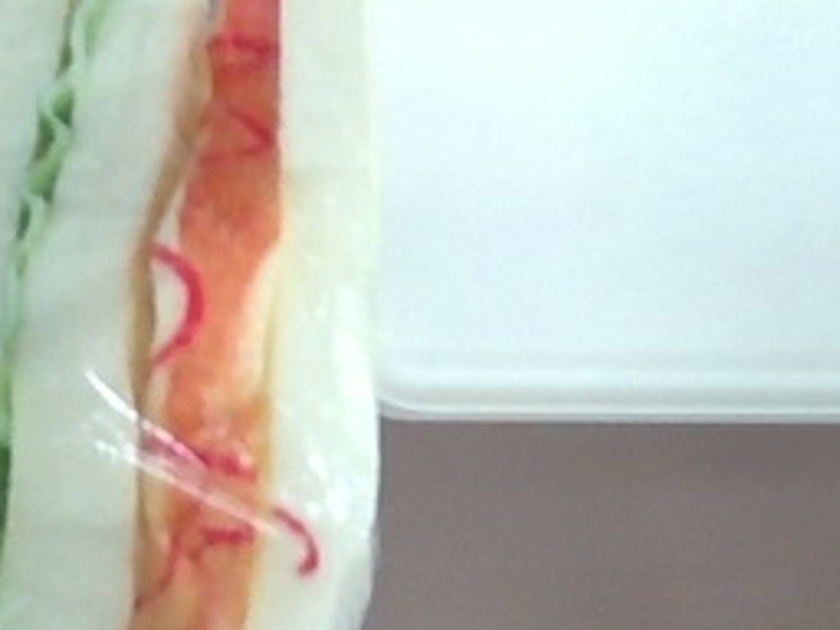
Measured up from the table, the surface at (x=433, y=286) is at 0 centimeters.
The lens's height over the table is 40 centimeters.
